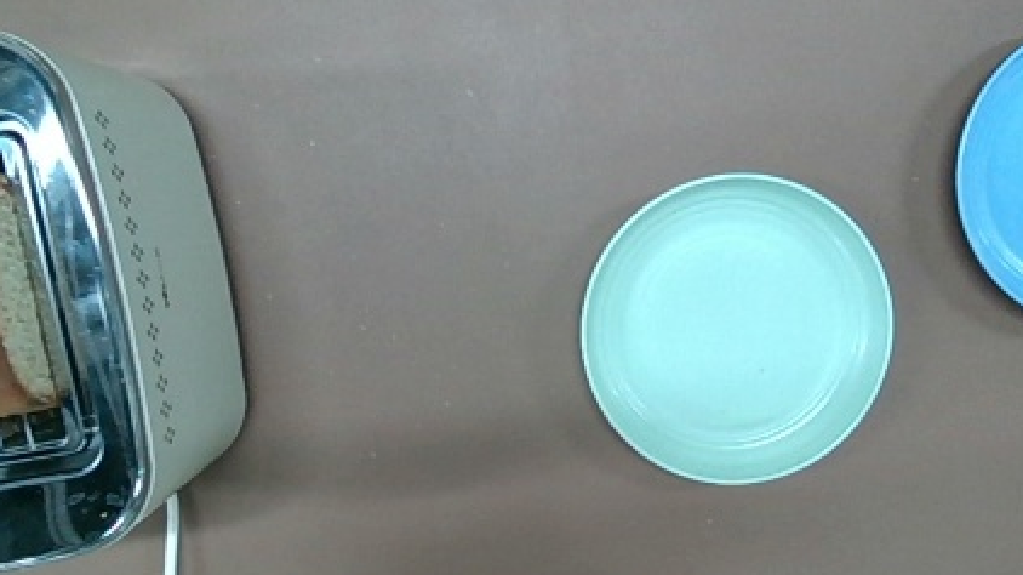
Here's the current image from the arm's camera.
Q: Suppose the fingers open to 400 mm. Is the mint-green plate at <738, 302> narrow enough to slip between them?
A: yes
Q: Give the horizontal direction the mint-green plate at <738, 302> has to move in to be centred in the image.
A: left
